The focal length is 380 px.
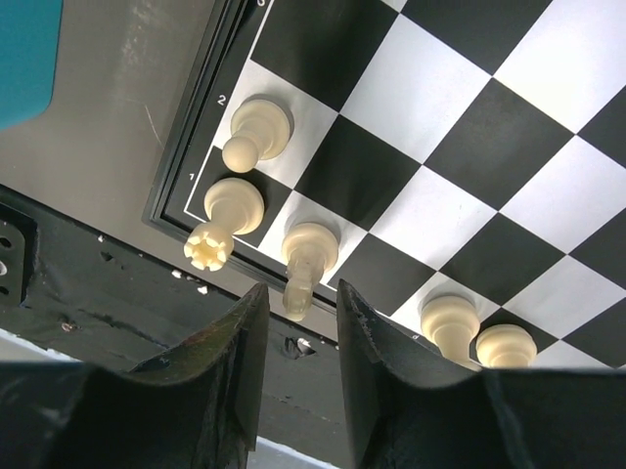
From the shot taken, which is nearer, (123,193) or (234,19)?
(234,19)

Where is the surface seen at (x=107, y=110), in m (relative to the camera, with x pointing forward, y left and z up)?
(0.166, 0.090, 0.056)

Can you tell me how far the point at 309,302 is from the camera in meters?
0.145

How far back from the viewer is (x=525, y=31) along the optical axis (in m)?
0.113

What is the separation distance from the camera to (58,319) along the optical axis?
24.0cm

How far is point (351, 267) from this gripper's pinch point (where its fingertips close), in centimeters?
3.0

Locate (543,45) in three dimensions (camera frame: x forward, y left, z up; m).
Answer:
(0.114, -0.069, 0.058)

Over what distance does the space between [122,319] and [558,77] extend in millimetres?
248

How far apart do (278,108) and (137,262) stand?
131mm

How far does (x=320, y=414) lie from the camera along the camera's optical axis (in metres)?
0.263

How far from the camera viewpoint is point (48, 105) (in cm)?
16.8

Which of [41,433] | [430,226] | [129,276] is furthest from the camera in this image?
[129,276]

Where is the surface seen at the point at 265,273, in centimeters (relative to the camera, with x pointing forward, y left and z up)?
(17.7, 2.2, -1.6)

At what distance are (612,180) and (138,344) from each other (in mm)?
260

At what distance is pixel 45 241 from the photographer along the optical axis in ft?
0.696

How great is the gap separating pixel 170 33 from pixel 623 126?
6.40 inches

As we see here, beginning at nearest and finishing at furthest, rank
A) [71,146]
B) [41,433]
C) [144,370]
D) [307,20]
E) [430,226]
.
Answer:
[41,433]
[144,370]
[307,20]
[430,226]
[71,146]

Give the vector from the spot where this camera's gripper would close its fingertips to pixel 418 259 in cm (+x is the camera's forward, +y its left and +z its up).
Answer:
(1.3, -4.8, 1.1)

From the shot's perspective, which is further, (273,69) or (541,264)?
(541,264)

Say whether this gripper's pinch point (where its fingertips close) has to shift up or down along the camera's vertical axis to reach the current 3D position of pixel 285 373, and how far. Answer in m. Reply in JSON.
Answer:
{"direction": "down", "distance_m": 0.067}

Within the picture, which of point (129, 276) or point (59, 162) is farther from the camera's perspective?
point (129, 276)

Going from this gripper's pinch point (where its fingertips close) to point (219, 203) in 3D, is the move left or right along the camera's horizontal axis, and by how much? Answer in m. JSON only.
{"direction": "left", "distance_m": 0.032}

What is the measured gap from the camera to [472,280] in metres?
0.165

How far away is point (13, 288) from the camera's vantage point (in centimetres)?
22.5

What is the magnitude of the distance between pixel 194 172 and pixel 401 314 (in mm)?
113

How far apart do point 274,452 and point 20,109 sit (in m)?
0.286

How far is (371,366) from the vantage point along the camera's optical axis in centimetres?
7.4
